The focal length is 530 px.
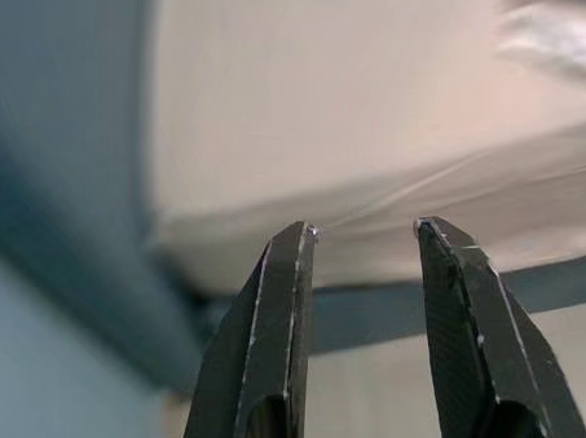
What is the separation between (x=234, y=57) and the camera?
0.770m

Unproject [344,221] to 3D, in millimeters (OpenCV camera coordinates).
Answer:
(60, 3, 608)

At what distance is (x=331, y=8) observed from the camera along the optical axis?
0.787 meters

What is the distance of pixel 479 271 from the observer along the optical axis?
83mm

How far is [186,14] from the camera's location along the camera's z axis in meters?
0.851

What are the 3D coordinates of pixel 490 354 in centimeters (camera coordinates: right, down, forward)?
(2.6, 1.8, 7.0)

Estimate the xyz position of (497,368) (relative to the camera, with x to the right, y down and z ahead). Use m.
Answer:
(0.027, 0.020, 0.068)

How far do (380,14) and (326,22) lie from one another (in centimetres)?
8.2

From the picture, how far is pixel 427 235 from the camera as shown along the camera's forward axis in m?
0.101

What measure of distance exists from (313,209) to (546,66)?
1.074 feet

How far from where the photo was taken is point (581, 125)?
0.551 metres

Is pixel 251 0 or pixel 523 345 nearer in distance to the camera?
pixel 523 345

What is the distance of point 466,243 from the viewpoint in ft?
0.298

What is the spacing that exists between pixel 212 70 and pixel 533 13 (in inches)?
17.67

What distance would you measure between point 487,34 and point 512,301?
0.678 m

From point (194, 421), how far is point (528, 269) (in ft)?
2.466

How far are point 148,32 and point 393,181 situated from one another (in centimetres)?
48.7

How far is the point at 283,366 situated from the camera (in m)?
0.070

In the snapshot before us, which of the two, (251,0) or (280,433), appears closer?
(280,433)

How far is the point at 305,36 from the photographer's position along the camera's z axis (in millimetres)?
765
